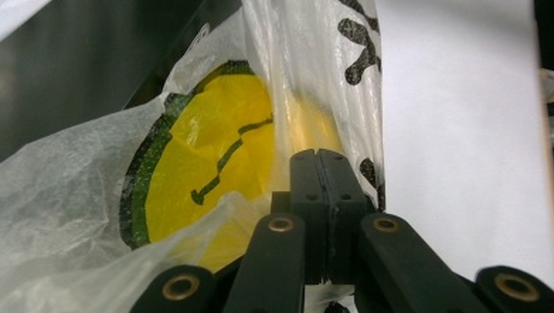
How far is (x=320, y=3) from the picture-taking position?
11.9cm

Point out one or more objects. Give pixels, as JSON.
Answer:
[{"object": "plastic bag", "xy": [218, 183]}]

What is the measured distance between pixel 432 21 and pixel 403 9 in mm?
26

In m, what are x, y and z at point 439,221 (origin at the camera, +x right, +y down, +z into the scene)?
(0.084, 0.034, 0.155)

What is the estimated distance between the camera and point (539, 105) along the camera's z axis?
211 mm

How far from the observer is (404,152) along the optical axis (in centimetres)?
17.3

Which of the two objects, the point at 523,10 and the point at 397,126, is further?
the point at 523,10

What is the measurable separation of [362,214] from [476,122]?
0.161m

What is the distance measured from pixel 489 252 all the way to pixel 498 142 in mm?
75

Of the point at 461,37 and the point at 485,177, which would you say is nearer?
the point at 485,177

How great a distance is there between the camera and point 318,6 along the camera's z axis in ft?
0.393

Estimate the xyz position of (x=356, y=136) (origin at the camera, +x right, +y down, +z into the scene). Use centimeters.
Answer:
(3.1, -0.8, 11.9)

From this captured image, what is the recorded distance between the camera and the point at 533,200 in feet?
0.559

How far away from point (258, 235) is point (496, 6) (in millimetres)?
318

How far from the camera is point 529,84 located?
0.723 ft

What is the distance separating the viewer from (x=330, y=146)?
0.400ft

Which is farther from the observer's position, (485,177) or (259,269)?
(485,177)

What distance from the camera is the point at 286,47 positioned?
0.429 feet
